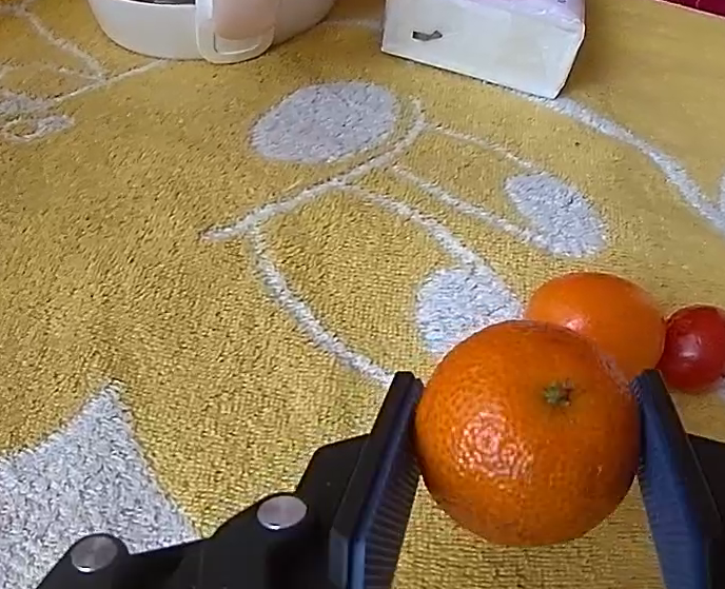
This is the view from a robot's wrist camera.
Query: Say the depth of the spot at pixel [326, 65]. Measure in cm.
Result: approximately 29.1 cm
Query: How much distance lies between the small red fruit near [703, 347] and the yellow-towelled tabletop near [7, 287], point to point, in cm?
Result: approximately 22.0 cm
Query: For my depth test, please say which of the spot at pixel [406, 99] and the spot at pixel [622, 262] is the farther object.
Result: the spot at pixel [406, 99]
Query: The yellow-towelled tabletop near [7, 287] closer than the spot at pixel [106, 526]? True or false?
Result: false
Query: Which of the spot at pixel [652, 575] and the spot at pixel [76, 348] is at the front, depth-wise?
Result: the spot at pixel [652, 575]
Query: Distance from the spot at pixel [326, 65] to the spot at pixel [652, 575], in cm?
Result: approximately 24.9 cm
